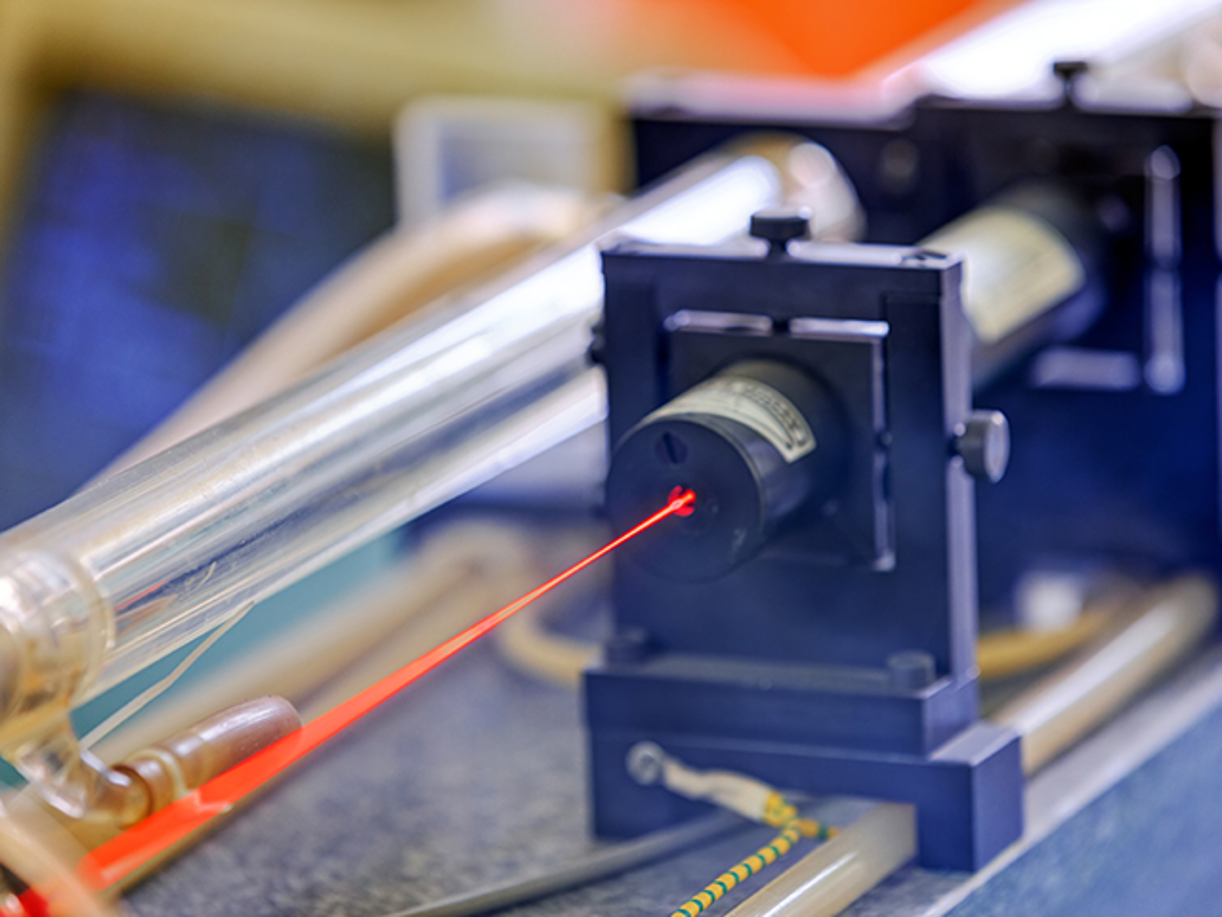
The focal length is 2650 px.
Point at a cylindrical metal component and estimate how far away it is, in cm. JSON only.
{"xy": [726, 467], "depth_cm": 61.8}
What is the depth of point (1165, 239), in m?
0.837
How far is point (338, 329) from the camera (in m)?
0.911
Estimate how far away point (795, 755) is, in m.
0.676
